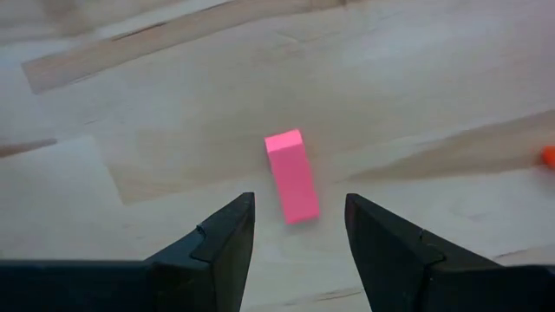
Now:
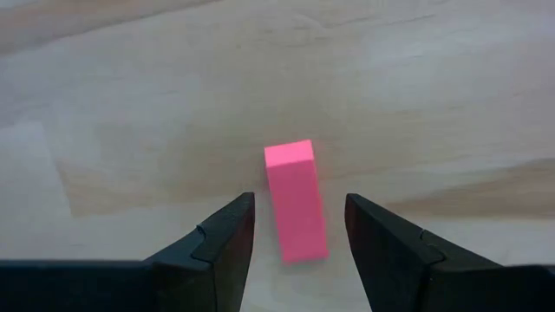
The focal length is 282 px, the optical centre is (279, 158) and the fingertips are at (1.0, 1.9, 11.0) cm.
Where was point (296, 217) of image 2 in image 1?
[293, 188]
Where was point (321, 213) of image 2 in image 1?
[312, 183]
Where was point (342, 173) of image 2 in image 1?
[327, 151]
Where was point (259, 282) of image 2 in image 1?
[269, 244]
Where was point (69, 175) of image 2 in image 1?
[118, 172]
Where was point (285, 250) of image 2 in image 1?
[288, 214]
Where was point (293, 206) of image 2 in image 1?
[290, 179]
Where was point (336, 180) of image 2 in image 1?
[323, 157]
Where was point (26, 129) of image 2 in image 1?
[79, 142]
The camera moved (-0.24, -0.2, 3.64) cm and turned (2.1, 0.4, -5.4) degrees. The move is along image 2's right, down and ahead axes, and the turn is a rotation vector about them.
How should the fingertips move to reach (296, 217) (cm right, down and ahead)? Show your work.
In image 1: (293, 188)
Lens distortion: small
Without the rotation = (293, 188) rotated by (-2.1, -0.4, 5.4) degrees = (288, 200)
Shift in y = 200 - 217 = -17 px
Pixels from centre = 200 - 158 = 42 px
Depth = (focal length * move down - pixels from centre * move ahead) / shift = (282 * (-0.2) - 42 * 3.64) / (-17) = (-56.4 - 152.88) / (-17) = -209.28 / (-17) = 12.3 cm
Right of the camera = (x - centre x) * depth / focal length = (296 - 279) * 12.3 / 282 = 0.7 cm
Down from the camera = (y - centre y) * depth / focal length = (217 - 158) * 12.3 / 282 = 2.6 cm
Offset = (right, down, depth) - fingertips = (0.7, 2.6, 12.3) - (1.0, 1.9, 11.0) = (-0.3, 0.7, 1.3) cm
If I closed now, would that point be between the fingertips? maybe
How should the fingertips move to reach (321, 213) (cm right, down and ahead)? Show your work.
In image 1: (312, 183)
Lens distortion: small
Without the rotation = (312, 183) rotated by (-2.1, -0.4, 5.4) degrees = (307, 196)
Shift in y = 196 - 213 = -17 px
Pixels from centre = 196 - 158 = 38 px
Depth = (focal length * move down - pixels from centre * move ahead) / shift = (282 * (-0.2) - 38 * 3.64) / (-17) = (-56.4 - 138.32) / (-17) = -194.72 / (-17) = 11.5 cm
Right of the camera = (x - centre x) * depth / focal length = (321 - 279) * 11.5 / 282 = 1.7 cm
Down from the camera = (y - centre y) * depth / focal length = (213 - 158) * 11.5 / 282 = 2.2 cm
Offset = (right, down, depth) - fingertips = (1.7, 2.2, 11.5) - (1.0, 1.9, 11.0) = (0.7, 0.3, 0.5) cm
If I closed now, would that point be between the fingertips? yes
